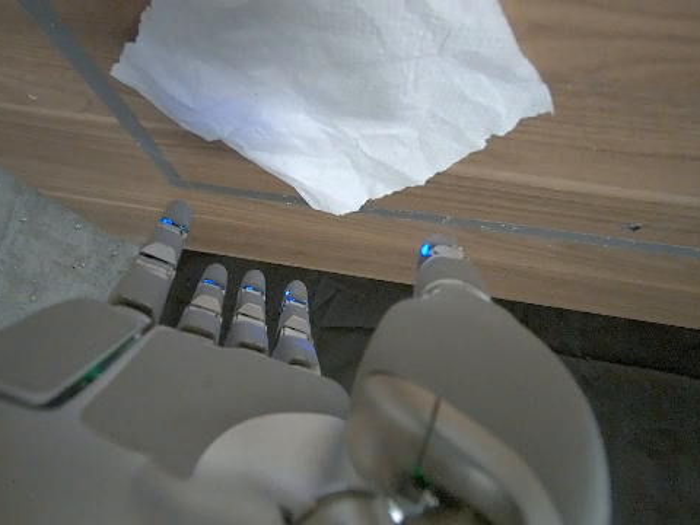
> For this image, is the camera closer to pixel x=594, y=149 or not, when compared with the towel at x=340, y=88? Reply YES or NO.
NO
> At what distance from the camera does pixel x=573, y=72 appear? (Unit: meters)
0.169 m
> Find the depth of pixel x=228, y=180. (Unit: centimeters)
29.8 cm
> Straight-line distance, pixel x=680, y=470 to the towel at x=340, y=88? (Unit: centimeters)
86.5 cm
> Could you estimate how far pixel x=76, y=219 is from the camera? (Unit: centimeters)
44.9 cm
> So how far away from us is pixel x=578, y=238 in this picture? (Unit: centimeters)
33.4 cm
